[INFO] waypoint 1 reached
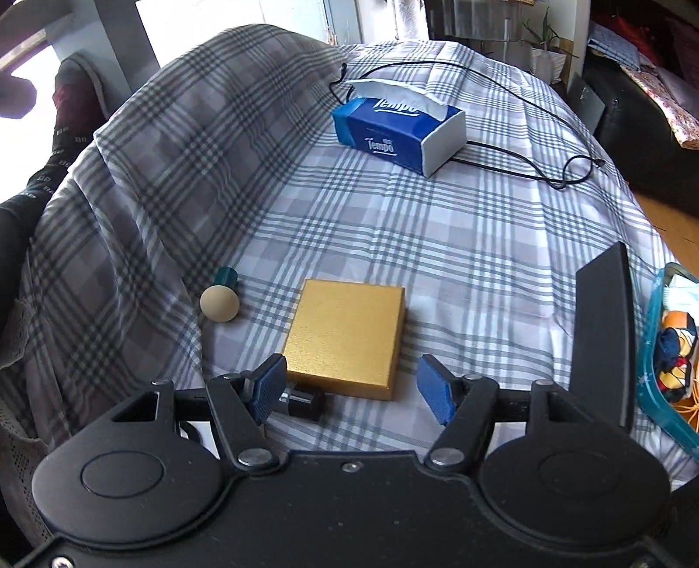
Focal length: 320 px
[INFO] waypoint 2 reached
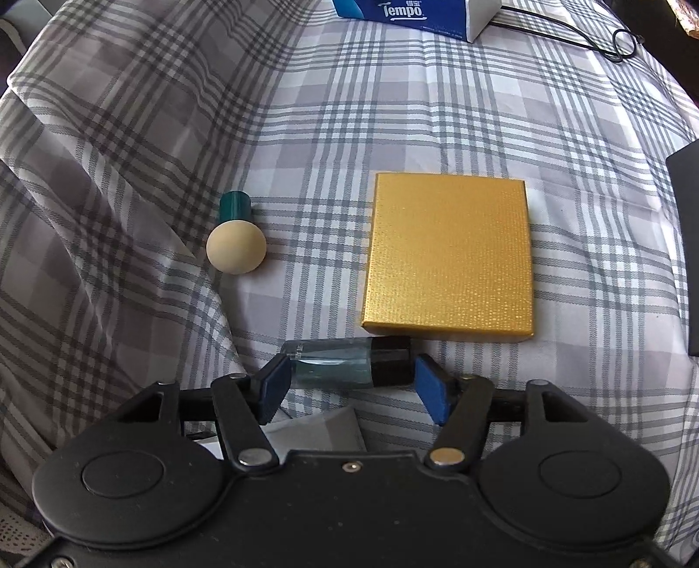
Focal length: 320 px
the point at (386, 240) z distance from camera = 16.0 cm.
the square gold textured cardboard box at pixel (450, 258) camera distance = 15.1 cm.
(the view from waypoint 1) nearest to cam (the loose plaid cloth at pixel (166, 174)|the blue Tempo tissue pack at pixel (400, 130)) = The loose plaid cloth.
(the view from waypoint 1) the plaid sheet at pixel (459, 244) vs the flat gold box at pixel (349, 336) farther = The plaid sheet.
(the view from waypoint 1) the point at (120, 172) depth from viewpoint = 23.0 cm.
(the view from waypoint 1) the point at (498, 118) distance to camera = 44.6 cm.
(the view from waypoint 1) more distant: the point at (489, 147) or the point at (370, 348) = The point at (489, 147).
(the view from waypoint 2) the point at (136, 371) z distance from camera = 17.0 cm.
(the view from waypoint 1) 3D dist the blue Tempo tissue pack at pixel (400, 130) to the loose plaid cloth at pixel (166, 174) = 26.5 cm.
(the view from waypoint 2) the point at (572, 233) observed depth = 17.2 cm.
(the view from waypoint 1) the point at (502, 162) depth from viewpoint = 38.1 cm.
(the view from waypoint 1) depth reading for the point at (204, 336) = 29.6 cm.
